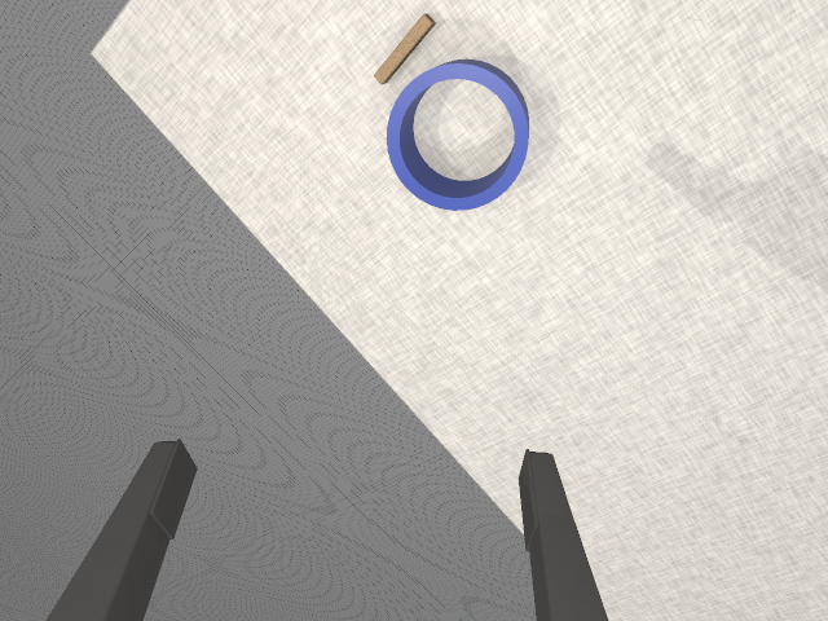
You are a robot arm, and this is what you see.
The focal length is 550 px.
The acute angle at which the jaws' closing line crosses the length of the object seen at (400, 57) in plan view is 47°.
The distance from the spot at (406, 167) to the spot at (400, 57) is 7 cm.
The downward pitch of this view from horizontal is 61°.
